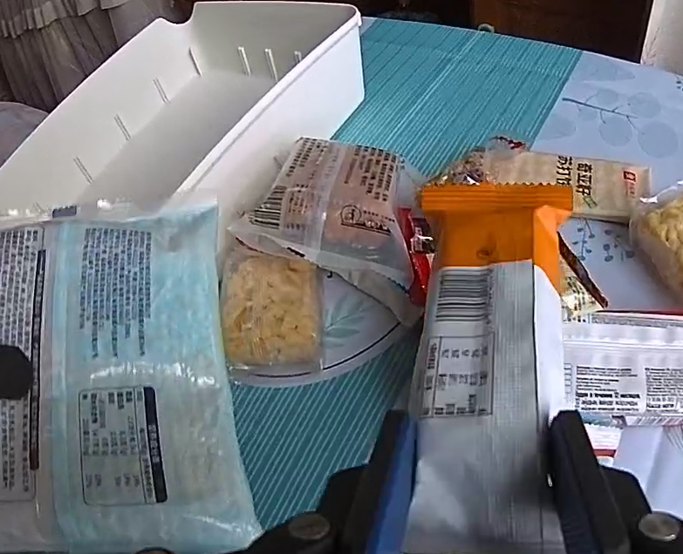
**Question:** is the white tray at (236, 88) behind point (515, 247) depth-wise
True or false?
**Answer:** True.

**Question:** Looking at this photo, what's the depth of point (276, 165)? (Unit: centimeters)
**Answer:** Roughly 37.8 centimeters.

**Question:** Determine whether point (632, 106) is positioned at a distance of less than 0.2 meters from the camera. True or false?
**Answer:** False.

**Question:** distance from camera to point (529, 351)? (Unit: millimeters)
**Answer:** Roughly 126 millimeters.

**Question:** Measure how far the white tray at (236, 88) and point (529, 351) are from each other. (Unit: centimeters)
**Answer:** Roughly 47.4 centimeters.

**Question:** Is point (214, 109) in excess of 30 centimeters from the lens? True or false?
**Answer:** True.

